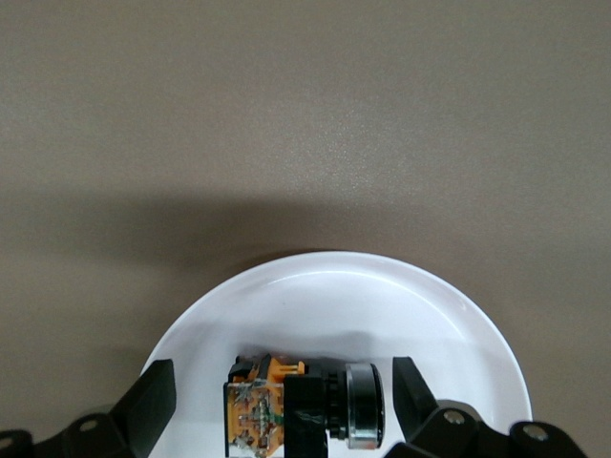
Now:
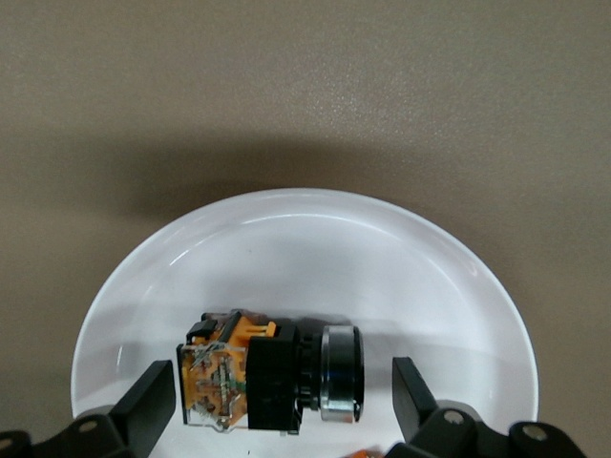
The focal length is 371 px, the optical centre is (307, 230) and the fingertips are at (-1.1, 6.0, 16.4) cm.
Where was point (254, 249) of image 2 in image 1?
[280, 302]
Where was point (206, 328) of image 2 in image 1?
[245, 368]
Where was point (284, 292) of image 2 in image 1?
[307, 334]
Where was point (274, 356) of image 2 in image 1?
[306, 390]
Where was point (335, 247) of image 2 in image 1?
[350, 295]
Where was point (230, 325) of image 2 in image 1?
[265, 365]
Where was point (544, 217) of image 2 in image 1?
[523, 268]
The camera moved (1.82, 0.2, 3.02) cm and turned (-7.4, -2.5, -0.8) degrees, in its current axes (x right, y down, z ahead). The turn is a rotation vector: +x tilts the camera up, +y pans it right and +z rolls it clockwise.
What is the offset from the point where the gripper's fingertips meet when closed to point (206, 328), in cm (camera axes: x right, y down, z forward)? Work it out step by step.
Same point in image 1: (245, 368)
Lens distortion: small
With the camera's turn undone = (245, 368) rotated by (7.4, 2.5, 0.8) degrees = (262, 314)
Parallax in x = 262 - 206 = 56 px
Pixels from centre = 262 - 307 = -45 px
Depth = (focal length · move right - pixels from centre · move ahead) / parallax = (371 · 1.82 - (-45) · 3.02) / 56 = (675.22 - (-135.9)) / 56 = 811.12 / 56 = 14.5 cm
Right of the camera = (x - centre x) · depth / focal length = (206 - 307) · 14.5 / 371 = -3.9 cm
Down from the camera = (y - centre y) · depth / focal length = (328 - 230) · 14.5 / 371 = 3.8 cm
Offset = (right, down, depth) - fingertips = (-3.9, 3.8, 14.5) - (-1.1, 6.0, 16.4) = (-2.8, -2.2, -1.9) cm
Between the fingers? no
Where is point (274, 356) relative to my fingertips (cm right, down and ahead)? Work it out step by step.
Same point in image 1: (306, 390)
Lens distortion: small
With the camera's turn undone = (306, 390) rotated by (7.4, 2.5, 0.8) degrees = (320, 336)
Parallax in x = 320 - 274 = 46 px
Pixels from centre = 320 - 307 = 13 px
Depth = (focal length · move right - pixels from centre · move ahead) / parallax = (371 · 1.82 - 13 · 3.02) / 46 = (675.22 - 39.26) / 46 = 635.96 / 46 = 13.8 cm
Right of the camera = (x - centre x) · depth / focal length = (274 - 307) · 13.8 / 371 = -1.2 cm
Down from the camera = (y - centre y) · depth / focal length = (356 - 230) · 13.8 / 371 = 4.7 cm
Offset = (right, down, depth) - fingertips = (-1.2, 4.7, 13.8) - (-1.1, 6.0, 16.4) = (-0.1, -1.3, -2.6) cm
Between the fingers? maybe
